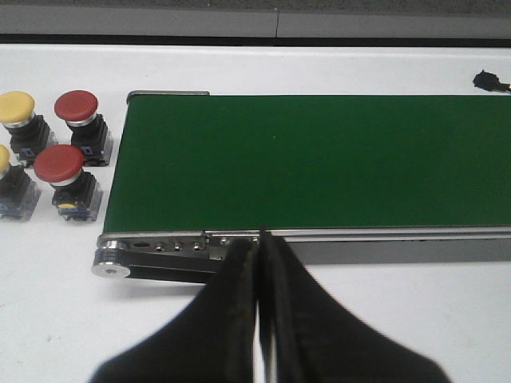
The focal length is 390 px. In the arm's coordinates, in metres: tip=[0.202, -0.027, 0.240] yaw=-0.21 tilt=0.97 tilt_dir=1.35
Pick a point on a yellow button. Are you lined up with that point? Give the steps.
Yellow button: pixel (17, 104)
Going straight down, the gripper lands: below the picture
Offset right in the picture ≈ -0.214 m
Offset up in the picture ≈ 0.223 m
Picture right, in the arm's axes = (cos(yaw), sin(yaw)) = (cos(-0.21), sin(-0.21)) = (0.978, -0.208)
Picture up, in the arm's axes = (-sin(yaw), cos(yaw)) = (0.208, 0.978)
Move = offset right × picture right + offset up × picture up = -0.214 × (0.978, -0.208) + 0.223 × (0.208, 0.978) = (-0.163, 0.263) m
New position = tip + move = (0.202, -0.027) + (-0.163, 0.263) = (0.039, 0.236) m
Length of the move = √((-0.163)² + 0.263²) = 0.309 m
Lined up (within 0.02 m)? 0.309 ≥ 0.02, so no
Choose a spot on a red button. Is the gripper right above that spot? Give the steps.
Red button: pixel (75, 105)
Going straight down, the gripper lands: below the picture
Offset right in the picture ≈ -0.161 m
Offset up in the picture ≈ 0.224 m
Picture right, in the arm's axes = (cos(yaw), sin(yaw)) = (cos(-0.21), sin(-0.21)) = (0.978, -0.208)
Picture up, in the arm's axes = (-sin(yaw), cos(yaw)) = (0.208, 0.978)
Move = offset right × picture right + offset up × picture up = -0.161 × (0.978, -0.208) + 0.224 × (0.208, 0.978) = (-0.111, 0.253) m
New position = tip + move = (0.202, -0.027) + (-0.111, 0.253) = (0.091, 0.226) m
Length of the move = √((-0.111)² + 0.253²) = 0.276 m
Lined up (within 0.02 m)? 0.276 ≥ 0.02, so no
